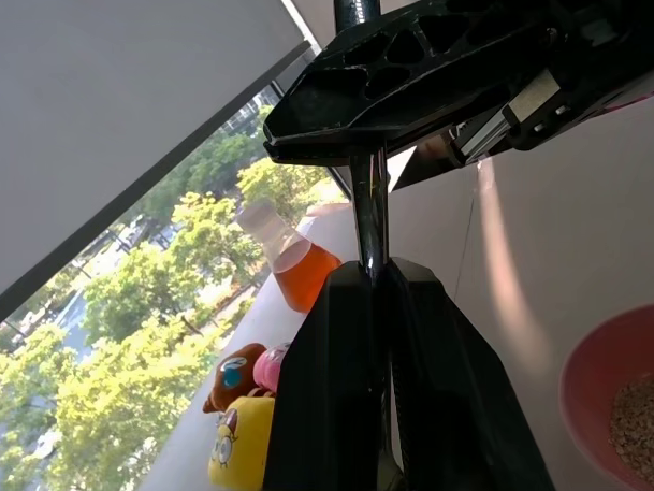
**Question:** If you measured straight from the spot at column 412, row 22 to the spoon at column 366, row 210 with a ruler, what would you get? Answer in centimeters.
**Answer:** 4.1

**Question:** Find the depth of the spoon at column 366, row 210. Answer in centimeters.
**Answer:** 9.5

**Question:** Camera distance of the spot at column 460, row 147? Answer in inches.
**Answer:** 5.4

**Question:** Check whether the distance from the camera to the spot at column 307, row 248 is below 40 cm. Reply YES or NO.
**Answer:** NO

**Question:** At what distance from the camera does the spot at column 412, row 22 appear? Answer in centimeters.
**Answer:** 8.9

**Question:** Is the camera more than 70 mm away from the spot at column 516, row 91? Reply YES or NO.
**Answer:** YES

